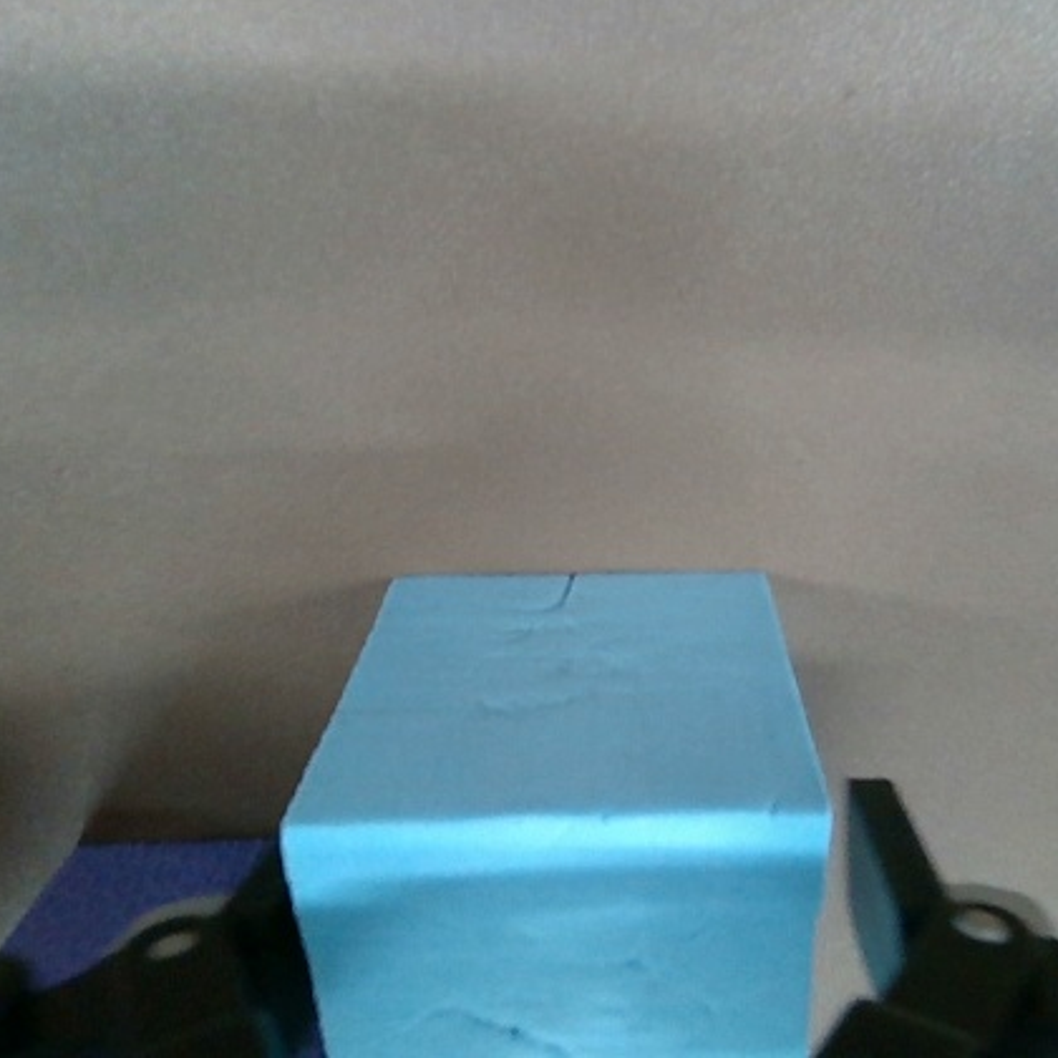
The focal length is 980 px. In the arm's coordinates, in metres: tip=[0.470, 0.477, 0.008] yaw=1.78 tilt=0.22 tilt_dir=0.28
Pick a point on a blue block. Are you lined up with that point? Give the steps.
Blue block: at (560, 817)
Going straight down, the gripper lands at: (608, 776)
Gap right in the picture ~ -0.002 m
Gap up in the picture ~ 0.037 m (measured parallel to the ground, though from here the point appears below the landing spot)
Picture right, in the arm's axes = (cos(yaw), sin(yaw)) = (cos(1.78), sin(1.78)) = (-0.208, 0.978)
Picture up, in the arm's axes = (-sin(yaw), cos(yaw)) = (-0.978, -0.208)
Move = gap right * picture right + gap up * picture up = -0.002 * (-0.208, 0.978) + 0.037 * (-0.978, -0.208) = (-0.036, -0.010) m
Target = tip + move = (0.470, 0.477) + (-0.036, -0.010) = (0.434, 0.467) m
Length of the move = sqrt((-0.036)**2 + (-0.010)**2) = 0.037 m
Lined up (within 0.02 m)? 0.037 >= 0.02, so no
